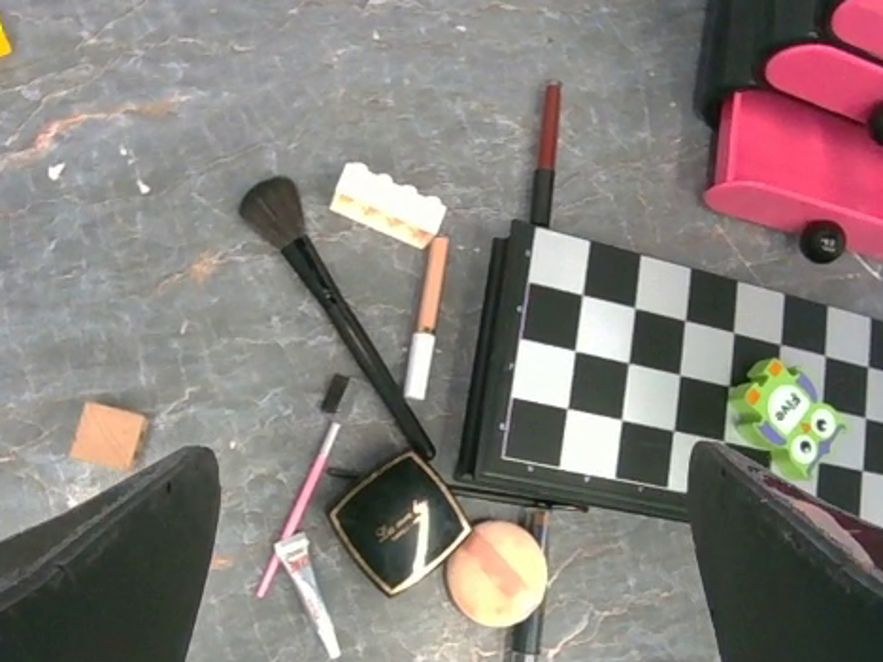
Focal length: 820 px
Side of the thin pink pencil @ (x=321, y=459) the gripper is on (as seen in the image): right
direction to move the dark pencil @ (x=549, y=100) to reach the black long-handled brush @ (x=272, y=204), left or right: left
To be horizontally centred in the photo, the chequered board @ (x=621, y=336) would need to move left.
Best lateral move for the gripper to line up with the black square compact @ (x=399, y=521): left.
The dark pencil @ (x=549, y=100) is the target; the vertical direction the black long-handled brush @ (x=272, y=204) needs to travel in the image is up.
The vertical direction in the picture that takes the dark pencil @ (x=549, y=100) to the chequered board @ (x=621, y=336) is down.
